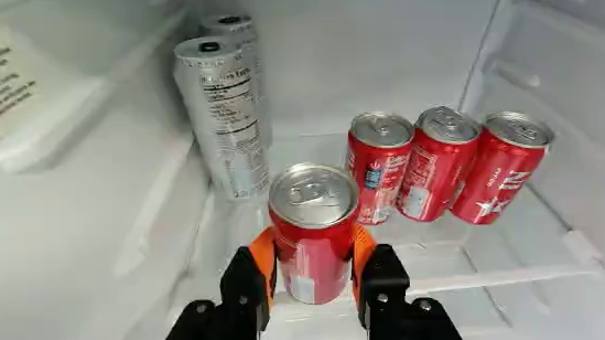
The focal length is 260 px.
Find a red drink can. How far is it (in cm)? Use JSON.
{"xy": [447, 134], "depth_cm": 21.9}
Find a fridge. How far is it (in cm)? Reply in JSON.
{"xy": [92, 224], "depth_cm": 14.0}
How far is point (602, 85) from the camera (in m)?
0.230
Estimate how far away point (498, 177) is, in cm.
23.2
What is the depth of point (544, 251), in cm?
28.0
